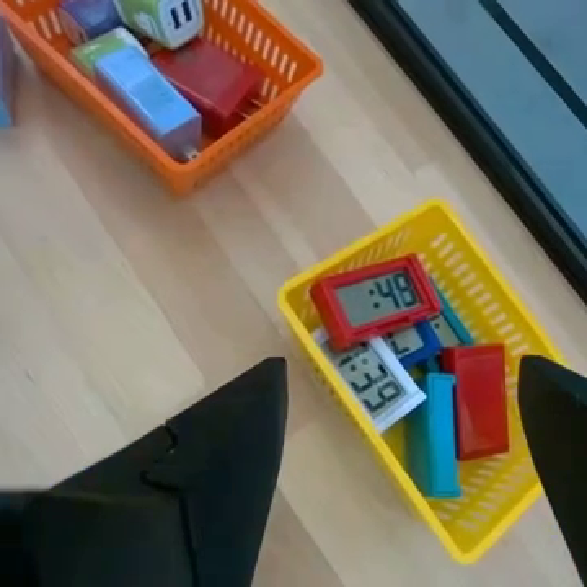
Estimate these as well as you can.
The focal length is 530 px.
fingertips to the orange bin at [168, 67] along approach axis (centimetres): 23.9
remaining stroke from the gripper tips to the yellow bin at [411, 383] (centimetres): 14.3
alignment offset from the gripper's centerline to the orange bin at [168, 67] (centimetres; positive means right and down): [-12.3, -6.9]
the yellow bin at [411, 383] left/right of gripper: right
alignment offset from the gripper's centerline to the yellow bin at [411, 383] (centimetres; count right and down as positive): [1.6, 8.5]
